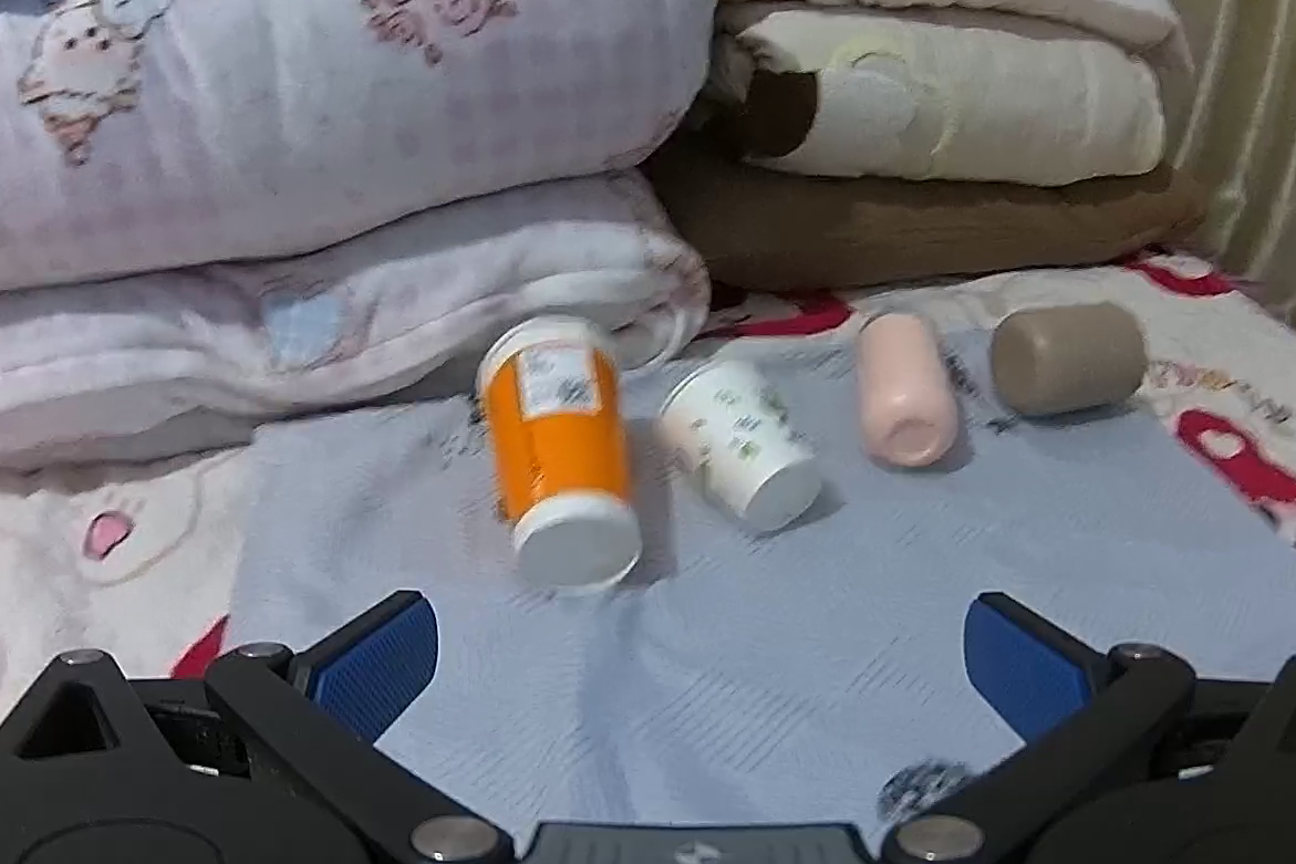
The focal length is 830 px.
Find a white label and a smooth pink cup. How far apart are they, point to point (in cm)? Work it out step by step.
White label: at (557, 382), depth ≈ 42.8 cm
Smooth pink cup: at (903, 387), depth ≈ 49.1 cm
Offset in the image plane ≈ 19.9 cm
Depth offset = 49.1 - 42.8 = 6.3 cm
Total distance = sqrt(offset in the image plane^2 + depth offset^2) = sqrt(19.9^2 + 6.3^2) = 20.9 cm
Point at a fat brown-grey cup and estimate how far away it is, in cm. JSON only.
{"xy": [1069, 358], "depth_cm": 52.6}
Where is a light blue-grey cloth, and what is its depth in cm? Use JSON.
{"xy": [684, 698], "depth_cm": 35.8}
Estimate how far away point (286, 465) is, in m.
0.471
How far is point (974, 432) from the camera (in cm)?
54.5
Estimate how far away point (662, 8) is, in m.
0.470
